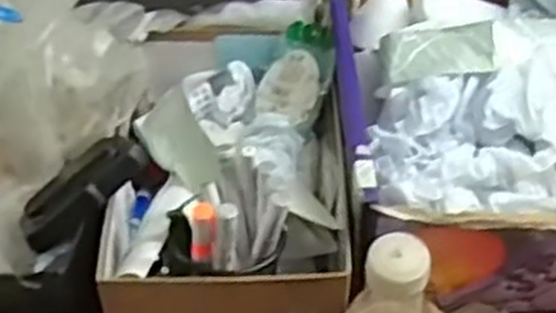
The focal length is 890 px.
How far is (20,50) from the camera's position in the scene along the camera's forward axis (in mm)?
689

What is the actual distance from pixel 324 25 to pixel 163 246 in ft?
0.893

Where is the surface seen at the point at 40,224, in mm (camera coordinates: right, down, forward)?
(-173, 49, 665)

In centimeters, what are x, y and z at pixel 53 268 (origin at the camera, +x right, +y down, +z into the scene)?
(-16.2, 8.1, 65.9)

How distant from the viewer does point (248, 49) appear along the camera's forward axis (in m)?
0.837

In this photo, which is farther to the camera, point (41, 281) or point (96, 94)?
point (96, 94)

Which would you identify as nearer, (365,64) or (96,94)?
(96,94)

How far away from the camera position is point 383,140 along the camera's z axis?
71.2 cm

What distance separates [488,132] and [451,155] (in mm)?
41

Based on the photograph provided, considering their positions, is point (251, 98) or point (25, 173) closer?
point (25, 173)

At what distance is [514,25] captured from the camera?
2.477 feet

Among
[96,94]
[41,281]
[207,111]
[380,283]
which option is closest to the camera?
[380,283]

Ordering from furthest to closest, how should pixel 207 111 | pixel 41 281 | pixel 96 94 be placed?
pixel 207 111 > pixel 96 94 > pixel 41 281

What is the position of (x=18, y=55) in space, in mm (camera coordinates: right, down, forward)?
(-196, -77, 690)

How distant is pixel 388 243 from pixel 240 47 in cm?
33.6

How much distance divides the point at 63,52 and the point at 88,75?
0.087 feet

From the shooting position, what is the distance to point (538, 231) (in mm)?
650

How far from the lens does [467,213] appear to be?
64.1cm

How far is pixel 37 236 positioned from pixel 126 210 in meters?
0.094

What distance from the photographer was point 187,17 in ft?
2.779

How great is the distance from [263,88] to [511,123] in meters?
0.234

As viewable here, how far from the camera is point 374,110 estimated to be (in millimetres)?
817

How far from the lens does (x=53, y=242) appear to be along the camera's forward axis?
668 millimetres
